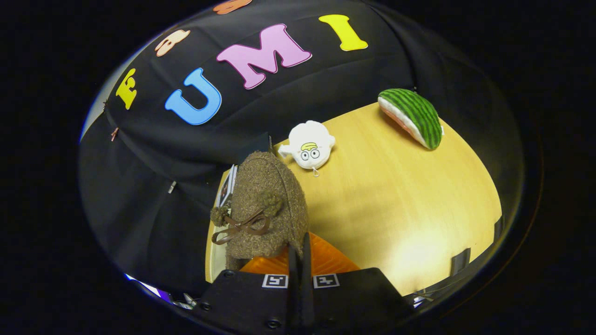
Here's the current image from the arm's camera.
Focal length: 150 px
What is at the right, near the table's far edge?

It is an object that looks like a watermelon slice.

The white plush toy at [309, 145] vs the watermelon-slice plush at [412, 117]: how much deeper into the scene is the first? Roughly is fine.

164 millimetres

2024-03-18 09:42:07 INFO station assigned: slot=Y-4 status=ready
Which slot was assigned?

The assigned slot is Y-4.

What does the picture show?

A gripper's view of a wooden table with a brown fuzzy shoe-like item, a white toy with a face and a watermelon slice, with colourful letters on black cloth behind.

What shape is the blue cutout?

The letter U

